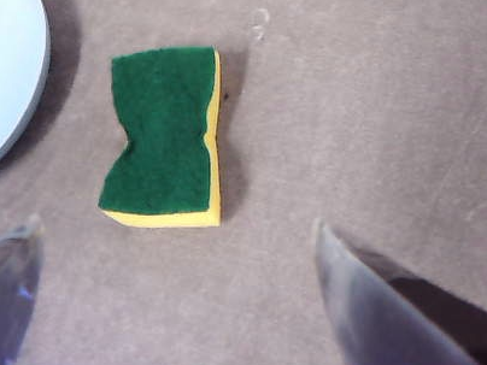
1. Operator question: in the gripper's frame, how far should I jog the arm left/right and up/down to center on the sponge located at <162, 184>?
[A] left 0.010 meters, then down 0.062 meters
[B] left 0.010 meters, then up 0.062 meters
A
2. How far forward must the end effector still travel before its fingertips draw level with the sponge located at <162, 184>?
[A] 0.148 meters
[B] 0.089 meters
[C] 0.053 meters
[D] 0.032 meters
A
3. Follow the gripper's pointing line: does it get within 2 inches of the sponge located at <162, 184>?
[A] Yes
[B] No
B
